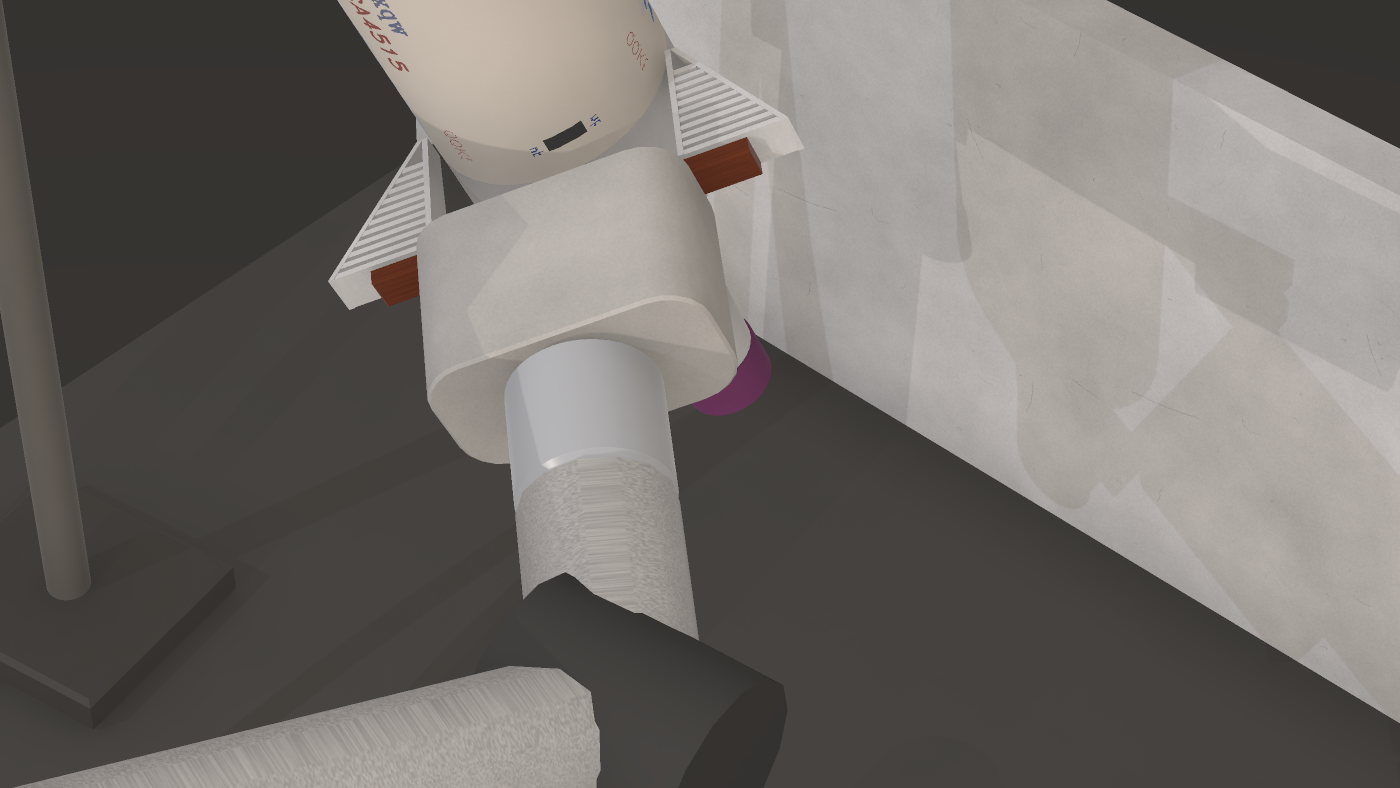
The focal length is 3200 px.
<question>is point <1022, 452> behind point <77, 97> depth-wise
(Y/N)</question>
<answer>N</answer>
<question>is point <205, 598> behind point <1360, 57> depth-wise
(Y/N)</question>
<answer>N</answer>
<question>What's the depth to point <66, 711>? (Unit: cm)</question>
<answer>~111.4 centimeters</answer>
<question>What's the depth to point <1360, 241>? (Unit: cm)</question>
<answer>~102.4 centimeters</answer>
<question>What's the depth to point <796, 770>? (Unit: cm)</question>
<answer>~110.8 centimeters</answer>
